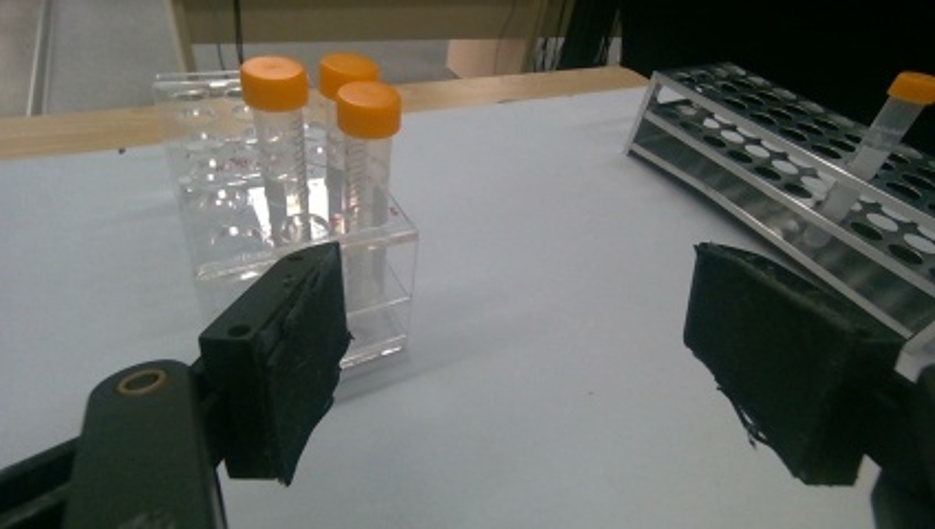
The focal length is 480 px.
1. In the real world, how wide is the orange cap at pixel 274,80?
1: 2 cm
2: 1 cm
1
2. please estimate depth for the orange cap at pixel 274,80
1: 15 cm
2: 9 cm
1
